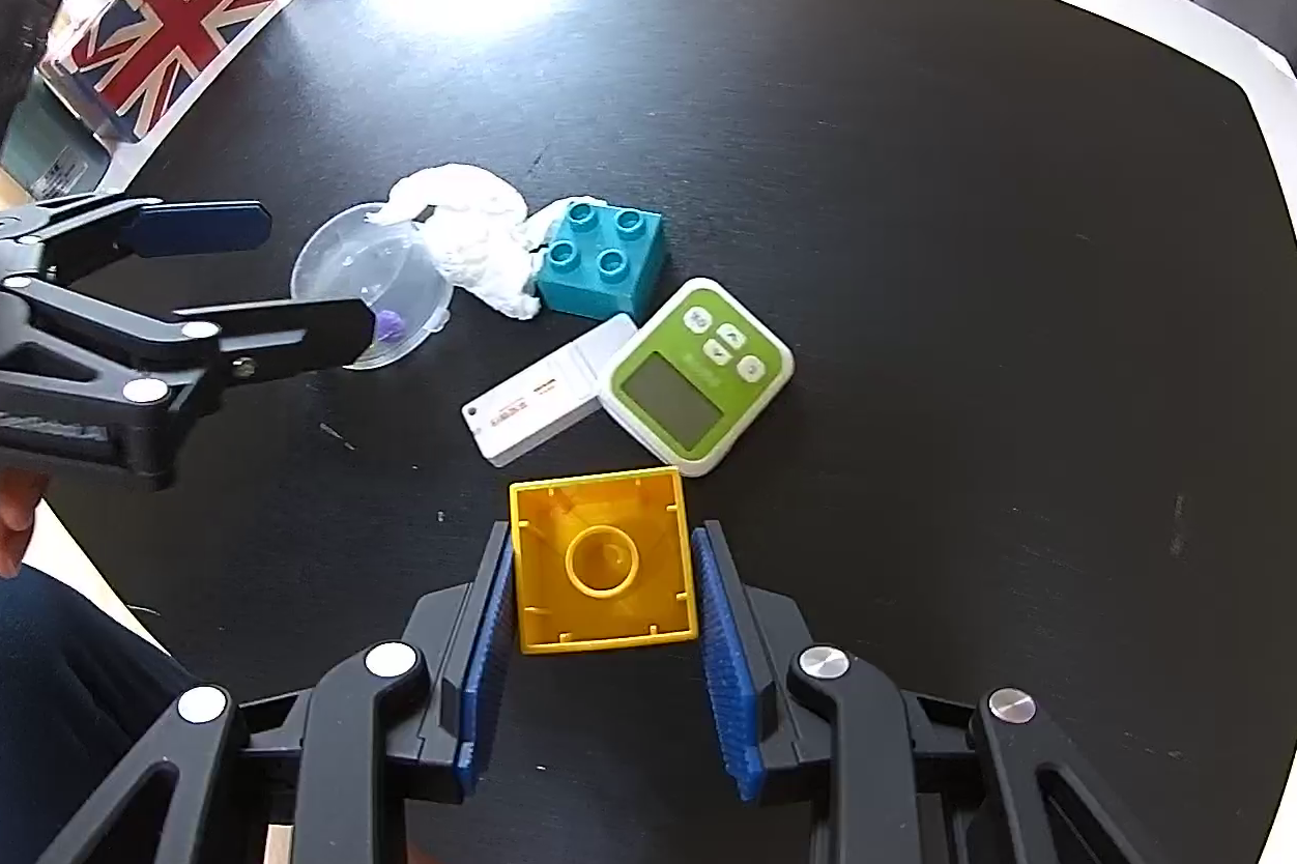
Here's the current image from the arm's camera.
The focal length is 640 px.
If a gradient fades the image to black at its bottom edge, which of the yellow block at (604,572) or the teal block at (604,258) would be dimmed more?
the yellow block

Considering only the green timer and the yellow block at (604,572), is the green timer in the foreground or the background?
the background

